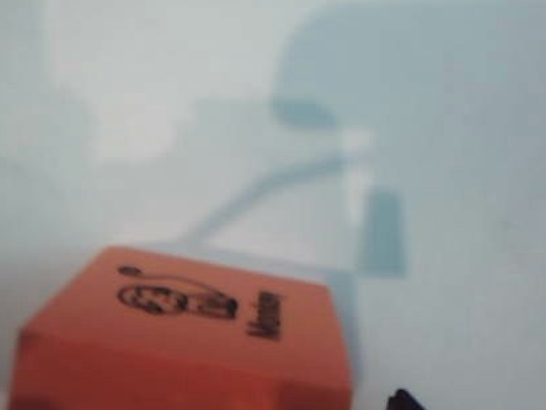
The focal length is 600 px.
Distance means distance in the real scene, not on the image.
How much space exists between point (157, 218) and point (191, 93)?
0.028 m

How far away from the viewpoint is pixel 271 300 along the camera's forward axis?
11.6 cm

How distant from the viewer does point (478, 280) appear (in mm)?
132

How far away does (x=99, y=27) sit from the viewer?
0.122 m

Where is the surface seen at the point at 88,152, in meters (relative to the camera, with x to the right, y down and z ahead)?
(-0.039, -0.011, 0.127)

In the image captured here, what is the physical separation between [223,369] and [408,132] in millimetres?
66

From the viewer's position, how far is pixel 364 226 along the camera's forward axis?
130 mm

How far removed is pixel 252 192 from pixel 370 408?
5.4 cm

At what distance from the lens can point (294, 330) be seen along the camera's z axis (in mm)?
103

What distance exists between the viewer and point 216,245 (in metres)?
0.130

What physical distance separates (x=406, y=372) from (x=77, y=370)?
0.077m

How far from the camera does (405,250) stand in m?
0.131

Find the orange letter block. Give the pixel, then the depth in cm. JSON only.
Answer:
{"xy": [184, 393], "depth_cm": 8.4}

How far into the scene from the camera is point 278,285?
126 mm

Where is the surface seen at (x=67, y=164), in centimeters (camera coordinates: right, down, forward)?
(-4.4, -0.9, 12.7)

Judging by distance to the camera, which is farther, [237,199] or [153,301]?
[237,199]

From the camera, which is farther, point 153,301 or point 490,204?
point 490,204

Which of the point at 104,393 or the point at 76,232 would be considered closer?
the point at 104,393
